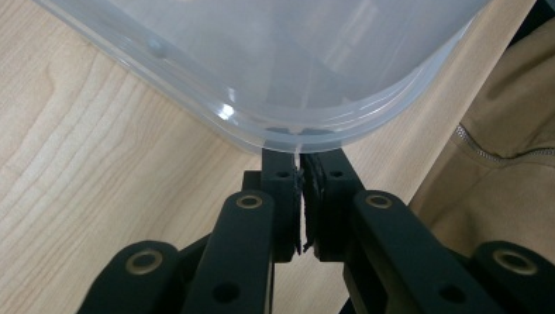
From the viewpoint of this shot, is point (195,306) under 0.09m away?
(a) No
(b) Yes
b
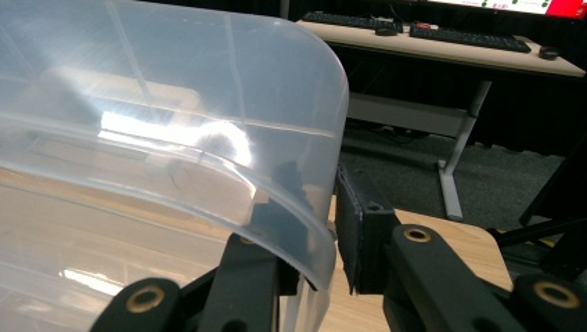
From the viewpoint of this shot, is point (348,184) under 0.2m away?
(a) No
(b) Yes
b
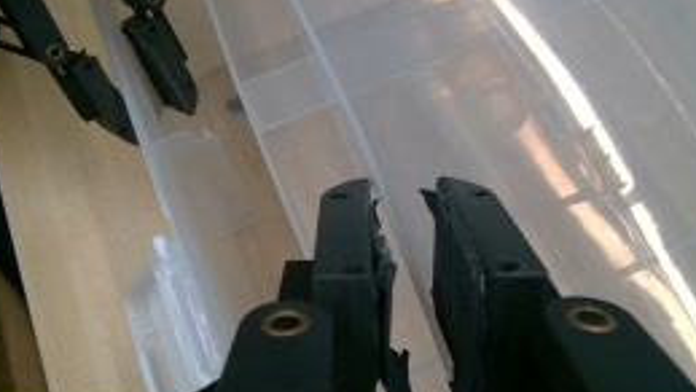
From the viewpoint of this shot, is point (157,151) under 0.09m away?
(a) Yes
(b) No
b
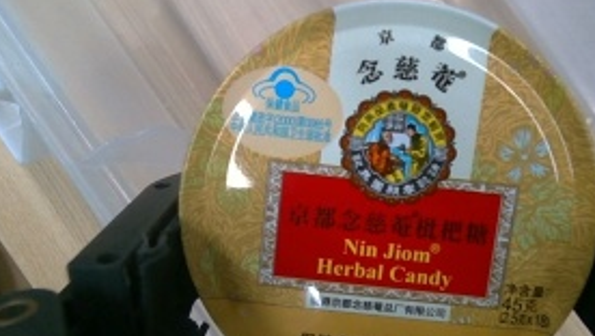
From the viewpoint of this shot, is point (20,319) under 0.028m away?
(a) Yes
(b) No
b
